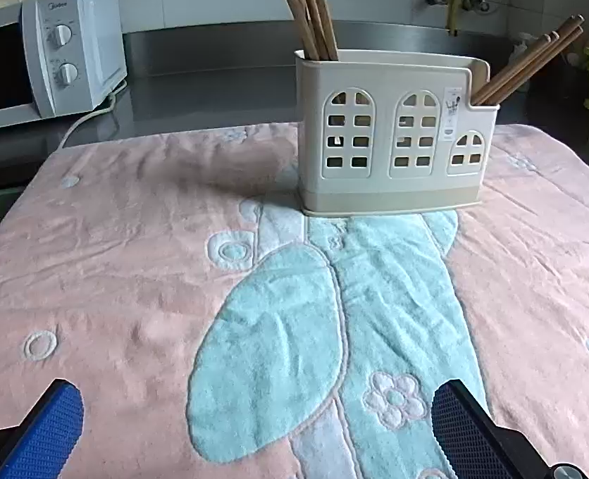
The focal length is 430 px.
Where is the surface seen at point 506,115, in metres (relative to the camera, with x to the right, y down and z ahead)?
(0.431, -0.251, 0.780)

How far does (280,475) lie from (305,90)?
28.5cm

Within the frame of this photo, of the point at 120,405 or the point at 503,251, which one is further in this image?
the point at 503,251

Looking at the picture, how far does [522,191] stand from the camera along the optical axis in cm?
46.2

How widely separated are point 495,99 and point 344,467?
0.341 m

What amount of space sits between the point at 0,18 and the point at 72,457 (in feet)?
2.548

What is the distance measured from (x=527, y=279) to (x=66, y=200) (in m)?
0.465

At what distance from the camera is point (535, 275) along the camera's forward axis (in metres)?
0.334

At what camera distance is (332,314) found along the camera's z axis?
0.974 ft

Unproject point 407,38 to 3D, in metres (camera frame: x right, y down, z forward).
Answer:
(0.319, -0.554, 1.083)

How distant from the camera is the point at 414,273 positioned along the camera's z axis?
1.095ft

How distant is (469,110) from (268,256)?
0.227 meters

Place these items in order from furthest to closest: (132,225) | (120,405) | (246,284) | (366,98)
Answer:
(132,225)
(366,98)
(246,284)
(120,405)

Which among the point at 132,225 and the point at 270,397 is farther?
the point at 132,225

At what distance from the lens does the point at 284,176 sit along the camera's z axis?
474mm

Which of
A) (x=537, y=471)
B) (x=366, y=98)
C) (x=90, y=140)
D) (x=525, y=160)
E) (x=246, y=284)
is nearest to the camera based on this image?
(x=537, y=471)

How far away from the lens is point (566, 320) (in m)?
0.287

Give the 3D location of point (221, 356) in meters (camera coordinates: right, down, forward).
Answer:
(-0.045, 0.073, 0.262)

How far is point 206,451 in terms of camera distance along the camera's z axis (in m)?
0.205

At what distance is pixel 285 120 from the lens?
2.173ft

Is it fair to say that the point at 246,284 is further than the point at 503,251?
No

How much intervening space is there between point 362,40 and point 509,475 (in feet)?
3.825

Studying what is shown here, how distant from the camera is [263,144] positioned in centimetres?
55.1
